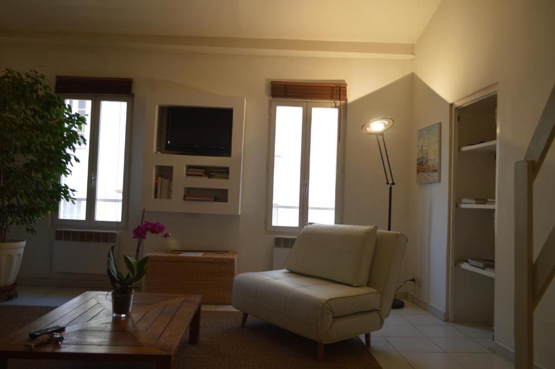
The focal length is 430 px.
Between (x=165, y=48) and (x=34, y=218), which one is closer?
(x=34, y=218)

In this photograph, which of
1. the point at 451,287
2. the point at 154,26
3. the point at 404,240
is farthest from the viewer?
the point at 154,26

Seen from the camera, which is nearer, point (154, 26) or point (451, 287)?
point (451, 287)

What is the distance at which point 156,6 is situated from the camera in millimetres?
4277

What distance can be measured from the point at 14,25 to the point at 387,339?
16.2ft

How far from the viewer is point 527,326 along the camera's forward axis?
1456 millimetres

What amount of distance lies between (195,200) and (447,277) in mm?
2493

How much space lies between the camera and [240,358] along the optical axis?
2.65m

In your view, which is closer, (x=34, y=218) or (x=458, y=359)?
(x=458, y=359)

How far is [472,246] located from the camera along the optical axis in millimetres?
3758

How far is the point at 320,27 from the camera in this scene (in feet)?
15.0

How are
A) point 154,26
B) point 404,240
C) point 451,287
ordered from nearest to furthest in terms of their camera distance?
point 404,240 → point 451,287 → point 154,26

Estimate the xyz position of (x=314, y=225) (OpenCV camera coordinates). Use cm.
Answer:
(30, 34, 356)

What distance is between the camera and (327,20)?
444 centimetres

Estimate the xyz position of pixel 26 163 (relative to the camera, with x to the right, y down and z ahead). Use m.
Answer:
(-2.35, -0.19, 4.02)

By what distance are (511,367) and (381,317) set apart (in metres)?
0.82

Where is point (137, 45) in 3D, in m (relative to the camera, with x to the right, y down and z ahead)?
(-1.55, -1.53, 4.76)

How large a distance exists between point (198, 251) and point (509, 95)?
10.3 ft

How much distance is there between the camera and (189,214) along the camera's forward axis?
4641mm

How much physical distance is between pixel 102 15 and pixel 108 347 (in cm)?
375

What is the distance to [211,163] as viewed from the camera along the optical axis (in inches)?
175

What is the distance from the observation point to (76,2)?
423cm

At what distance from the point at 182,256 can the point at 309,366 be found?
193 cm
